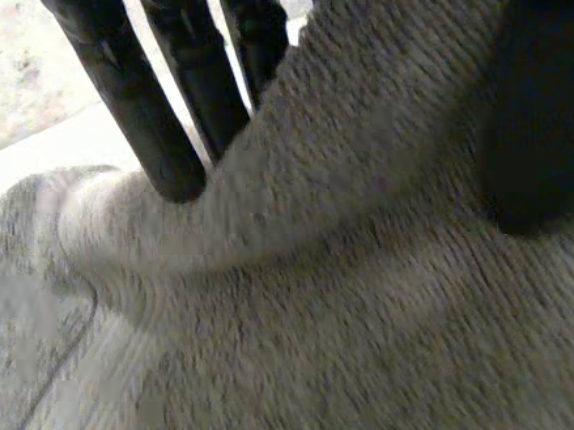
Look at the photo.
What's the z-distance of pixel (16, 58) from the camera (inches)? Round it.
25 inches
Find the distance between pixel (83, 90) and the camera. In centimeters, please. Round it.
70 centimeters
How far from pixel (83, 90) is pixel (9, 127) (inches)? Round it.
4 inches
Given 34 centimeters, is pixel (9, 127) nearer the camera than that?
No
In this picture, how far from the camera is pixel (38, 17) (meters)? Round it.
0.65 meters
